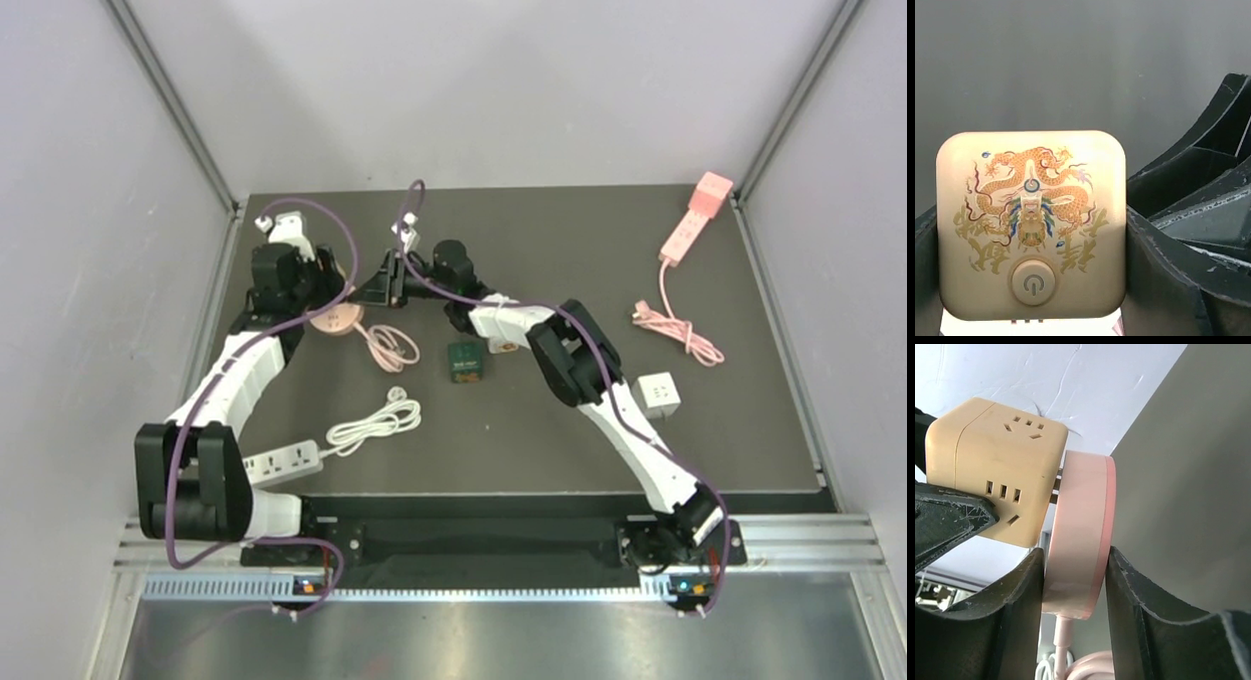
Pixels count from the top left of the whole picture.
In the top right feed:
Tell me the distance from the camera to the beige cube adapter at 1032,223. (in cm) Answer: 11.5 centimetres
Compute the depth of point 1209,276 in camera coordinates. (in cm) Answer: 8.5 centimetres
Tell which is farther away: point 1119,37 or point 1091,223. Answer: point 1119,37
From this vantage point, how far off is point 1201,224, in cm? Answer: 17.9 centimetres
